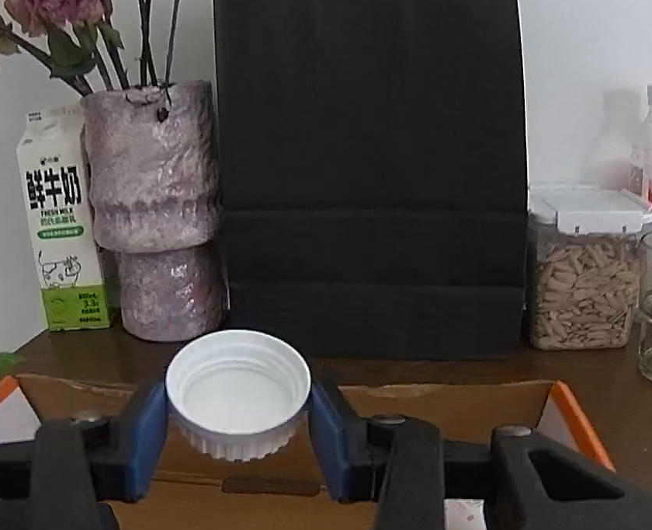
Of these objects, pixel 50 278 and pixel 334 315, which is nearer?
pixel 334 315

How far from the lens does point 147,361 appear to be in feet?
1.669

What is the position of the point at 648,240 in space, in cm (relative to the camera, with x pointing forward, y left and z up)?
(42.8, -27.1, 1.9)

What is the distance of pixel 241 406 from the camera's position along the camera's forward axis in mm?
125

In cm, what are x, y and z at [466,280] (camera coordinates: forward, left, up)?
(46.9, -11.6, -1.3)

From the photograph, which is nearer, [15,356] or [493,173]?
[493,173]

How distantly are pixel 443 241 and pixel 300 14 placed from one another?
0.716ft

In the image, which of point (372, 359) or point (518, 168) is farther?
point (372, 359)

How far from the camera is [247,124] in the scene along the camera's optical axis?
18.46 inches

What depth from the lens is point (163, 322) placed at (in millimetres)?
539

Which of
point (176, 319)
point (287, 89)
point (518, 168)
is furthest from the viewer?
point (176, 319)

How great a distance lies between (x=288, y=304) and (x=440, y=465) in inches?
16.66

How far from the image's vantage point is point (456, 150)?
440 mm

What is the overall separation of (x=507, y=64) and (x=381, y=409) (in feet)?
0.884

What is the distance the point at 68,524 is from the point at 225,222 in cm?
44.1

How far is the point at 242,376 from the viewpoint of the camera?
0.133m

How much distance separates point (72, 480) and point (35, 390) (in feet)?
0.985

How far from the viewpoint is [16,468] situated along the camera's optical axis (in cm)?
8.1

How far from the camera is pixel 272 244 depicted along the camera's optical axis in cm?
49.2

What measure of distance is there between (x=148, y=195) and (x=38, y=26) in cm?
20.9

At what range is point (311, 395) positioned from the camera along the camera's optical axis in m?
0.126

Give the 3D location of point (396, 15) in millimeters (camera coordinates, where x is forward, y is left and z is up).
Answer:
(427, -61, 196)

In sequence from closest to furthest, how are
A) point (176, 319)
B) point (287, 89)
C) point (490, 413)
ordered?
point (490, 413)
point (287, 89)
point (176, 319)
